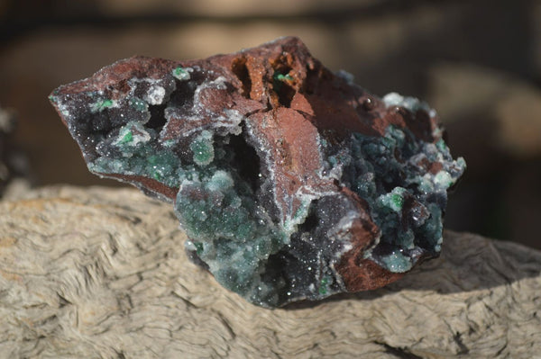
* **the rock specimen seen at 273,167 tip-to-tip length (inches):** 4
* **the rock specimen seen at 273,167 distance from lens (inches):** 9
